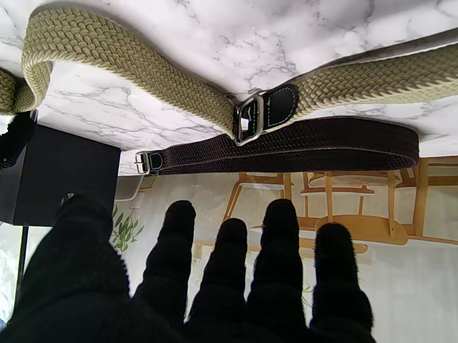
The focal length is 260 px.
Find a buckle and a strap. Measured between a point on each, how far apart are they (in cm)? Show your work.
Buckle: pixel (254, 103), depth ≈ 23.8 cm
Strap: pixel (342, 143), depth ≈ 26.3 cm
Gap in the image plane ≈ 10.0 cm
Depth gap = 26.3 - 23.8 = 2.5 cm
Distance = √(gap in the image plane² + depth gap²) = √(10.0² + 2.5²) = 10.3 cm
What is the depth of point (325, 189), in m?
0.63
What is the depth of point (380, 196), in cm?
57.7
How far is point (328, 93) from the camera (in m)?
0.18
